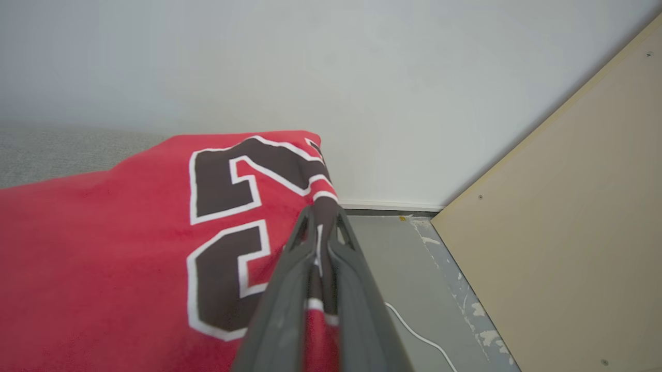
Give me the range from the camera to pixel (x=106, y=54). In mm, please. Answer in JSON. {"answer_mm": 319}
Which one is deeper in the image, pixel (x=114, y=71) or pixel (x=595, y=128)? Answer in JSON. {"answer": "pixel (x=595, y=128)"}
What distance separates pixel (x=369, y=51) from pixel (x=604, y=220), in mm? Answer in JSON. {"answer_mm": 564}
